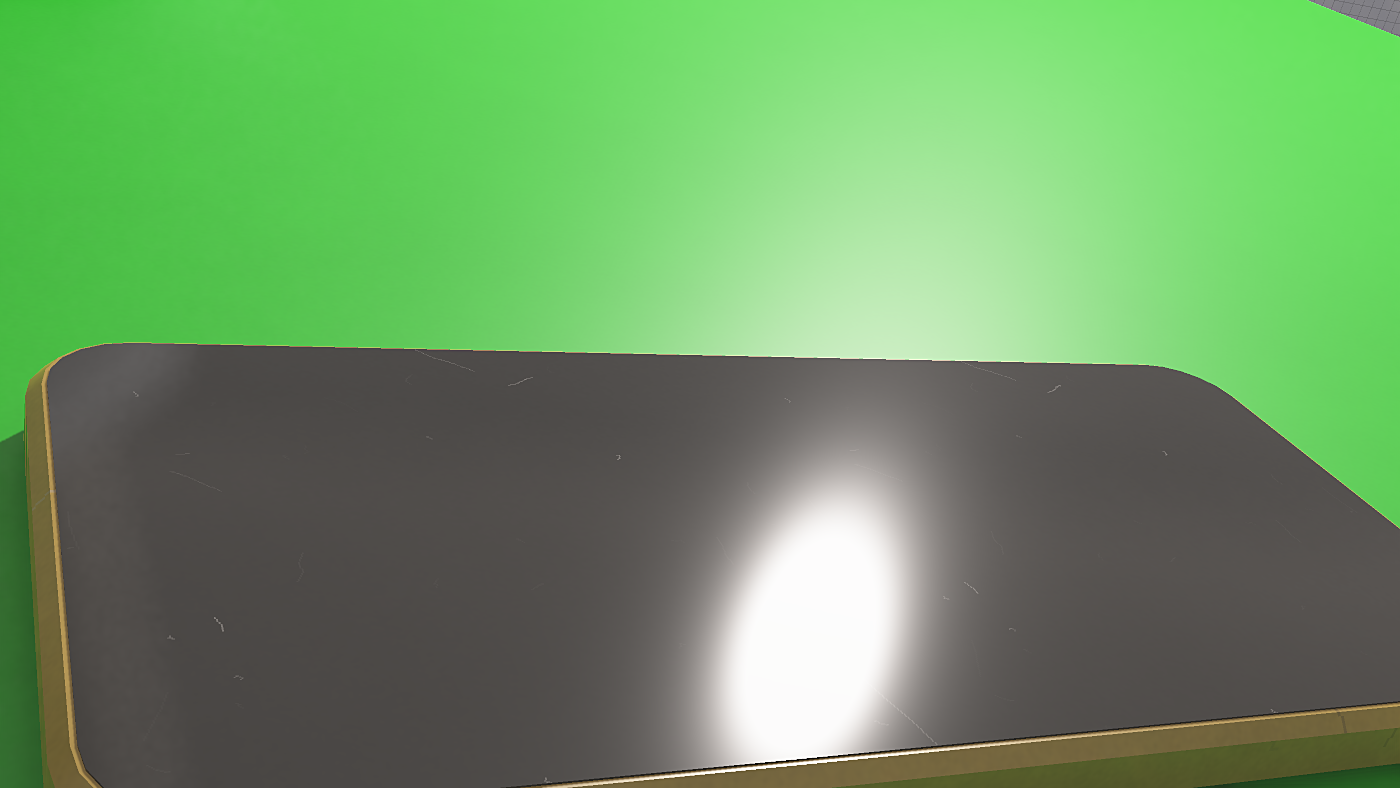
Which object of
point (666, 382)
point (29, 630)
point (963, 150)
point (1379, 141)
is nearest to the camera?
point (29, 630)

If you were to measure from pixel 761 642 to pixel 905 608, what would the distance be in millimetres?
18

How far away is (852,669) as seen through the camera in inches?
5.87

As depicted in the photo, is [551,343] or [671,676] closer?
[671,676]

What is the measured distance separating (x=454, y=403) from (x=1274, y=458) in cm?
10.8

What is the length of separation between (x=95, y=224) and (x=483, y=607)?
104 mm

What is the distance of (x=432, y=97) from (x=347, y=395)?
0.133 metres

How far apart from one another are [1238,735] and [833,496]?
0.158ft

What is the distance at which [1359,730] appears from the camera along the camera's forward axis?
16.2 cm

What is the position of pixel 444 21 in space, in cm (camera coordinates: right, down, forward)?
(-5.4, -7.8, 34.0)

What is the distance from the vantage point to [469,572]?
0.491 feet

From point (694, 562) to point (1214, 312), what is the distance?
0.156 meters

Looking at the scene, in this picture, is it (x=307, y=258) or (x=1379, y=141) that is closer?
(x=307, y=258)

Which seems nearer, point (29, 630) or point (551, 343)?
point (29, 630)

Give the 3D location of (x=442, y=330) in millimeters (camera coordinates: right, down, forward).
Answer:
(-34, -8, 211)

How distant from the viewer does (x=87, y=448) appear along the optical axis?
15.4 centimetres

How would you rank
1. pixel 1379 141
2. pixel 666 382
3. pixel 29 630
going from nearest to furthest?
pixel 29 630, pixel 666 382, pixel 1379 141

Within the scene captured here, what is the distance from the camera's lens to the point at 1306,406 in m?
0.253

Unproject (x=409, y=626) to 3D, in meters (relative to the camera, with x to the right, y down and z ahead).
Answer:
(-0.025, 0.020, 0.140)

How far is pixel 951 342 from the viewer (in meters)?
0.245

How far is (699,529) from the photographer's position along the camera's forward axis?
0.165 m

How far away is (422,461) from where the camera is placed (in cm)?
16.5

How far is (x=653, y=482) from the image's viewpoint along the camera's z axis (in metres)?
0.172
